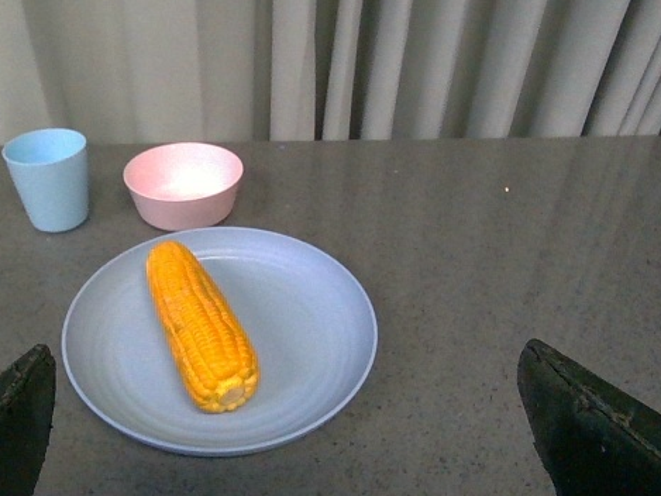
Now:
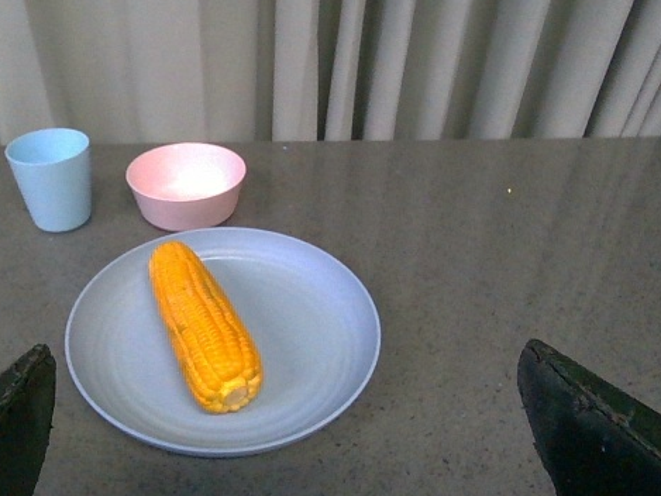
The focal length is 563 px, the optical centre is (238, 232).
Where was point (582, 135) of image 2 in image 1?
[580, 134]
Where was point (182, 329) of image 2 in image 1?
[179, 328]
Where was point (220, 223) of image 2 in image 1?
[217, 223]
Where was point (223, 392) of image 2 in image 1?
[219, 391]
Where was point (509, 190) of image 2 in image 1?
[506, 189]
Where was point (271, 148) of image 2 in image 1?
[268, 148]
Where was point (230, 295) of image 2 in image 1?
[227, 294]
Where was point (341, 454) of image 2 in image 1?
[338, 453]
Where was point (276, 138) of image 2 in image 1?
[274, 138]
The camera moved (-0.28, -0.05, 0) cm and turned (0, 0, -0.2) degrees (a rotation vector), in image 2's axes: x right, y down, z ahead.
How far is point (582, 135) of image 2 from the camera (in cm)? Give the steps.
Same point in image 1: (580, 134)
Lens distortion: small
Corrected for the turn = (580, 134) rotated by (0, 0, 0.2) degrees = (580, 135)
Shift in x = 580 − 582 = -2 px, too small to triangulate
Estimated depth ≈ 73.6 cm
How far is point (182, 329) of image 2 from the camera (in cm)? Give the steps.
Same point in image 1: (179, 328)
Lens distortion: small
Corrected for the turn = (179, 328) rotated by (0, 0, 0.2) degrees = (179, 328)
Shift in x = 179 − 182 = -3 px, too small to triangulate
Estimated depth ≈ 38.0 cm
